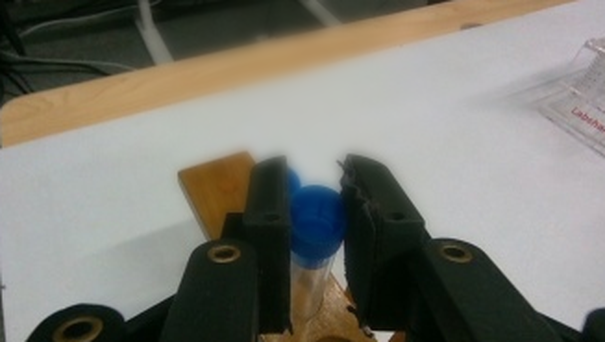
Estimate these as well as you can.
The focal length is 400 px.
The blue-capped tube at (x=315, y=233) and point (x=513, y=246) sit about 23.1 centimeters from each other.
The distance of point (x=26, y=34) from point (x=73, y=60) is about 29.9 centimeters.
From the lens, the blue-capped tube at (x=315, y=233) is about 9.5 centimeters away.
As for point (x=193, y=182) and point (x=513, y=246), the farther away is point (x=513, y=246).
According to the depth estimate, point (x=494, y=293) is 6.2 centimeters from the camera.
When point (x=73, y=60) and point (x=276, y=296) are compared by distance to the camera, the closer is point (x=276, y=296).
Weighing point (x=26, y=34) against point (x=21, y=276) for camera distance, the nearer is point (x=21, y=276).
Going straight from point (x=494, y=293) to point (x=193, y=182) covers 13.9 centimeters.
